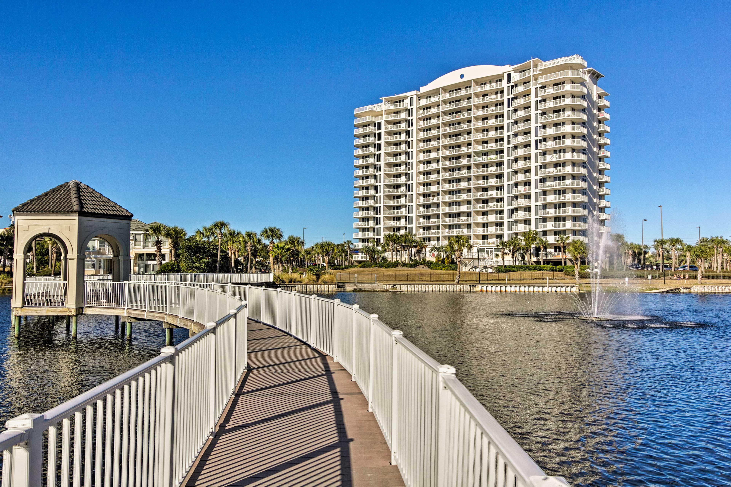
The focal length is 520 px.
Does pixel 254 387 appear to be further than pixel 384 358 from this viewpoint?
Yes

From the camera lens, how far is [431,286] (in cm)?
7081

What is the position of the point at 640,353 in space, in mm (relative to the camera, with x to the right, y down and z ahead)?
(11336, 4548, 21234)

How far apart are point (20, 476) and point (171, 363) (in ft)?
7.15

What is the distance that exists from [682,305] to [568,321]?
1958 cm

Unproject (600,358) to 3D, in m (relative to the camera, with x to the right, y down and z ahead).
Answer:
(9.16, 4.50, 20.12)

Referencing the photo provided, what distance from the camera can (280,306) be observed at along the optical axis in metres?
15.9

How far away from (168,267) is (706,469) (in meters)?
53.8

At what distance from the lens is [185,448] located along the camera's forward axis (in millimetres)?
5090

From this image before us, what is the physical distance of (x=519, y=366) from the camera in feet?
60.5

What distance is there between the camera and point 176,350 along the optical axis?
15.5 feet

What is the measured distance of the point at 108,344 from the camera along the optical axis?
23.5 metres

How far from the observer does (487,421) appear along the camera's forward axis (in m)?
2.71

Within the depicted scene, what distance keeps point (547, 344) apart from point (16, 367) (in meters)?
21.5

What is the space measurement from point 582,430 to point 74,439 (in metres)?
10.9

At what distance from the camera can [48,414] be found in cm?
257

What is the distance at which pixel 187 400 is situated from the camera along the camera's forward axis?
16.9ft

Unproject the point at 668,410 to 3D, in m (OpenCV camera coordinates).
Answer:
(7.66, 4.22, 13.03)

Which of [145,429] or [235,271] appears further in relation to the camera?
[235,271]

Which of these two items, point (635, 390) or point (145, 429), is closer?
point (145, 429)

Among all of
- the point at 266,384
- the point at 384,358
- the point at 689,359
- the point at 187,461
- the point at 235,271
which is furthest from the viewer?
the point at 235,271

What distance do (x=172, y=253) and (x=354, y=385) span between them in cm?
6223

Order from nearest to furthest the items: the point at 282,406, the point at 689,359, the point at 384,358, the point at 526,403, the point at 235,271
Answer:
the point at 384,358 → the point at 282,406 → the point at 526,403 → the point at 689,359 → the point at 235,271
